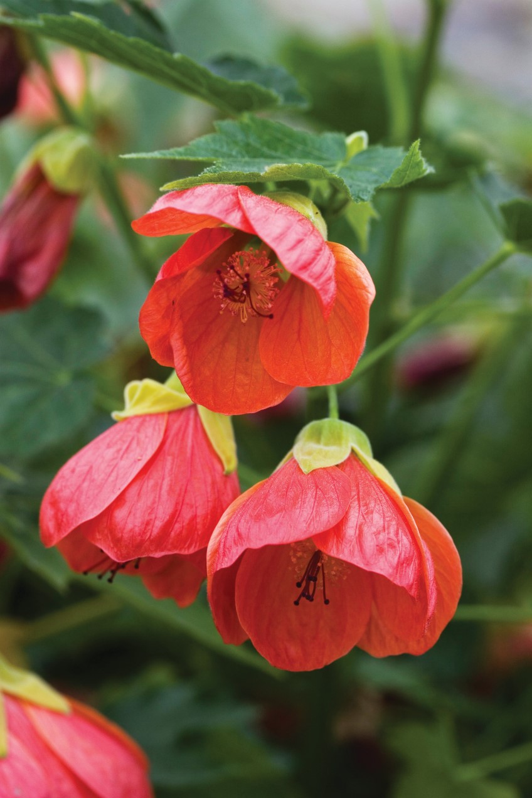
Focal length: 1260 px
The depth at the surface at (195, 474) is 10 inches.
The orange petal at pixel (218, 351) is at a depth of 10 inches.
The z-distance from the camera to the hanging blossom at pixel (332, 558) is 10 inches.
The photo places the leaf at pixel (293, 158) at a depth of 10 inches.
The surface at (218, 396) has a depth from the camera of 9 inches.
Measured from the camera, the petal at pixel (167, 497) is 10 inches away.
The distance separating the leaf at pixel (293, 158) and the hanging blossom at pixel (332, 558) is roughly 3 inches.
